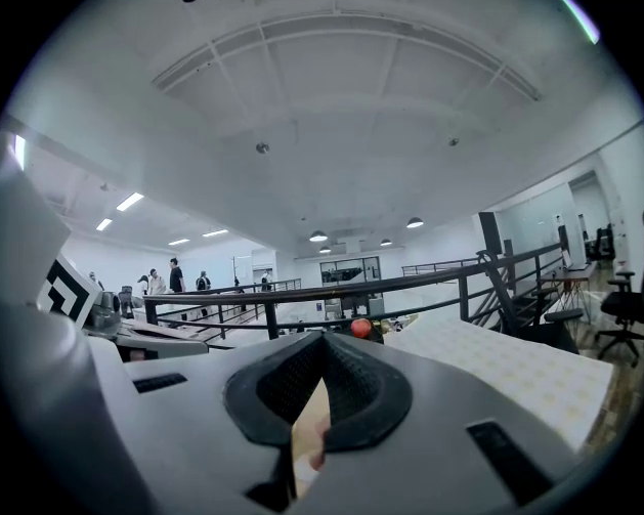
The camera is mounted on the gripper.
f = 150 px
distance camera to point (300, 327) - 100.4 centimetres.
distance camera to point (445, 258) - 425.3 centimetres.
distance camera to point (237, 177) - 281.6 centimetres.
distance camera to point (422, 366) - 6.0 centimetres.
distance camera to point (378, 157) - 294.5 centimetres.
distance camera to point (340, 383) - 8.0 centimetres.
